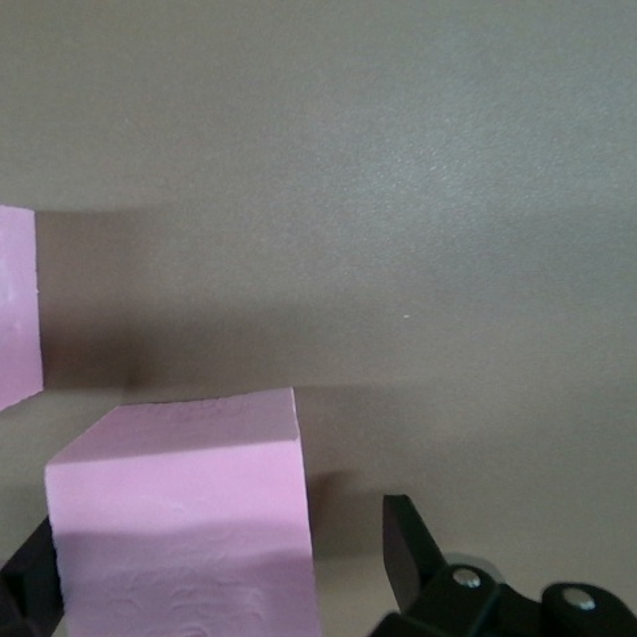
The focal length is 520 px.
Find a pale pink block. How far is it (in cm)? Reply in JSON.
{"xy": [179, 507], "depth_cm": 11.9}
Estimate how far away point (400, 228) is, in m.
0.171
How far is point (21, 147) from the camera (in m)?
0.171
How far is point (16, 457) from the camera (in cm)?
18.1
